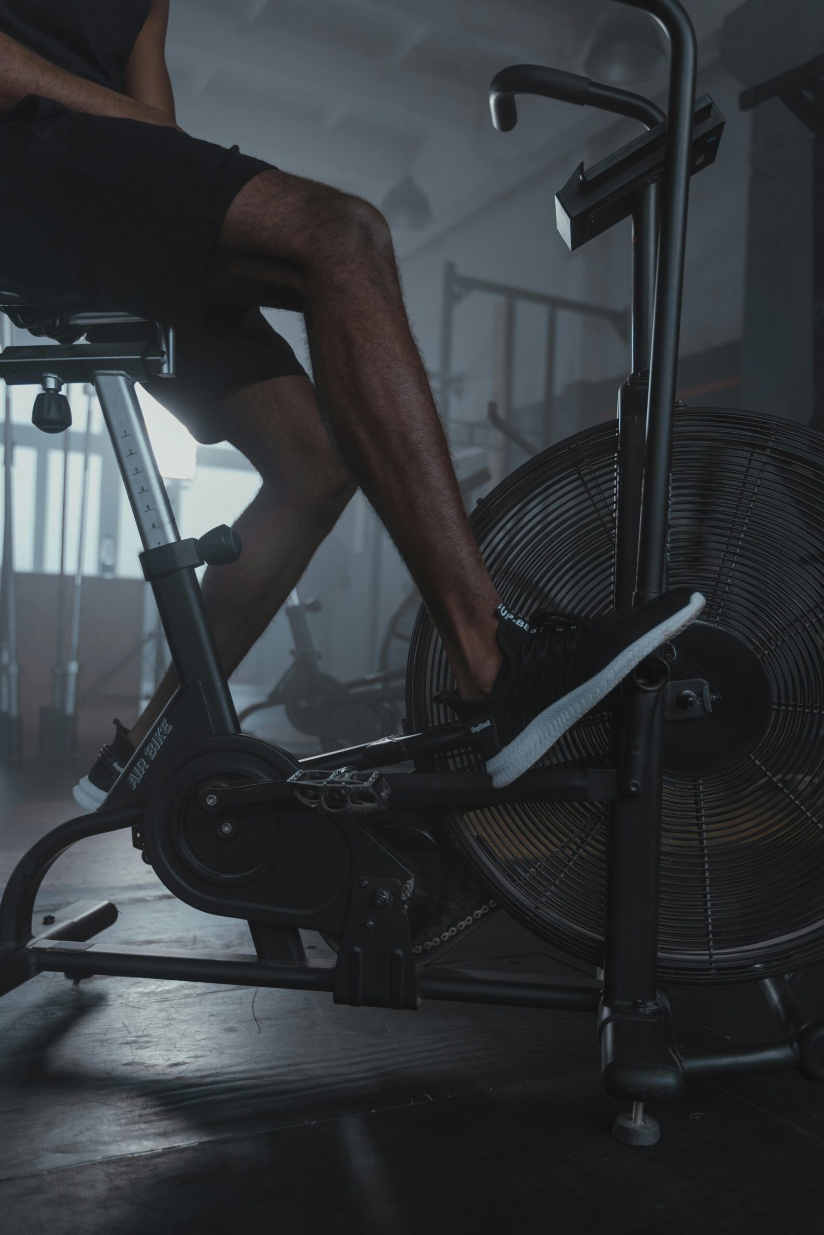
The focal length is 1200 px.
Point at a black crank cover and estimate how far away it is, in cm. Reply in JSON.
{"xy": [244, 840], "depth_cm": 133.6}
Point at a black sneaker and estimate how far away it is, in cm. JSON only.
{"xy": [565, 672], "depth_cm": 117.8}
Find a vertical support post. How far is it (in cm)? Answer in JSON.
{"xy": [641, 808], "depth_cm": 121.5}
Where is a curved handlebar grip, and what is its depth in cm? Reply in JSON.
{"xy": [564, 94], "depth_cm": 137.2}
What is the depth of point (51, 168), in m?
1.275
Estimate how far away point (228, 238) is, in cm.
126.7
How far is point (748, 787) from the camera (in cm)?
133.0
